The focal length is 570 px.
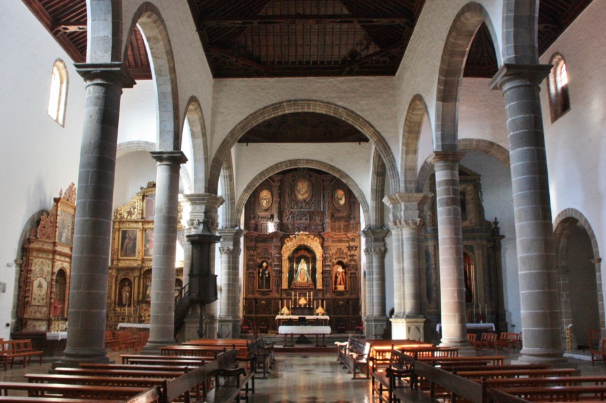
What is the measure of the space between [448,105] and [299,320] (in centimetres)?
1431

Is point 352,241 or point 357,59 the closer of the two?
point 357,59

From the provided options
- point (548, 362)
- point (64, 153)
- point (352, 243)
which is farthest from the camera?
point (352, 243)

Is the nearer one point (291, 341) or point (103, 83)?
point (103, 83)

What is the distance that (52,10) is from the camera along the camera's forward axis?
15.7 meters

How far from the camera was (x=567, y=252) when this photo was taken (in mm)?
17779

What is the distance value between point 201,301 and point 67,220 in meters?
4.83

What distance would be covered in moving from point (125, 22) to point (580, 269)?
17.6 m

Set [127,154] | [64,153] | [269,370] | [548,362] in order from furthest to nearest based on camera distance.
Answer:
1. [127,154]
2. [64,153]
3. [269,370]
4. [548,362]

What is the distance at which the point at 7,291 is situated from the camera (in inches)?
576

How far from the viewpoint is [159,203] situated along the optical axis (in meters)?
13.0

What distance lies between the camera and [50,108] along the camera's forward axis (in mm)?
16764

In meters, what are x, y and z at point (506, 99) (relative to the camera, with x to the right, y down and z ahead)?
(3.29, -1.65, 9.23)

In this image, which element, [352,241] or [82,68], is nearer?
[82,68]

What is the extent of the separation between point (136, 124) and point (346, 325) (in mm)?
15077

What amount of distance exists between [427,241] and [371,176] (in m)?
3.95

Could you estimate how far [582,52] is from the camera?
1551 centimetres

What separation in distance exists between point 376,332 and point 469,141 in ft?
29.1

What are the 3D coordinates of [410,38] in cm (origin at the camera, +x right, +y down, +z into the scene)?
(313, -473, 1652)

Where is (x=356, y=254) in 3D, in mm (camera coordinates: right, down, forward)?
(2847, 2832, 30282)

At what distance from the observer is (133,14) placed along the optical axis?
1003 centimetres

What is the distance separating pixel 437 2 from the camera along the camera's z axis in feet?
44.6

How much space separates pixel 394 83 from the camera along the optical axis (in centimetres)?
1913
